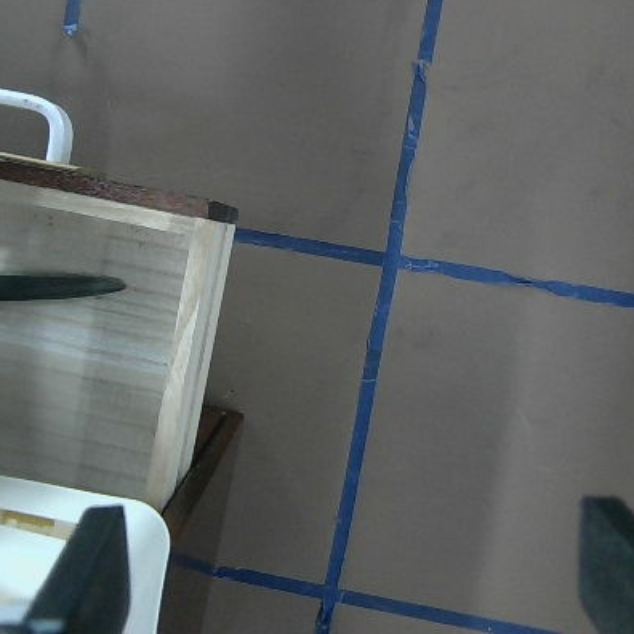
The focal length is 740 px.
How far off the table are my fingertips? I'd estimate 35.1 centimeters.
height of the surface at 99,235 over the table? It's 12.8 centimeters up.
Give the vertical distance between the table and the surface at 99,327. It's 12.8 centimeters up.
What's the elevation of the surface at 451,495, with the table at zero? Its height is 0.0 centimeters.
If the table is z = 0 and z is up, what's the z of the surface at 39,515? Its height is 23.6 centimeters.
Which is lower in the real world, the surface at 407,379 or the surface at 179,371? It's the surface at 407,379.
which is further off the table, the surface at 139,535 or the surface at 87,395 The surface at 139,535 is higher.
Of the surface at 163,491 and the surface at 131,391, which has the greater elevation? It's the surface at 163,491.
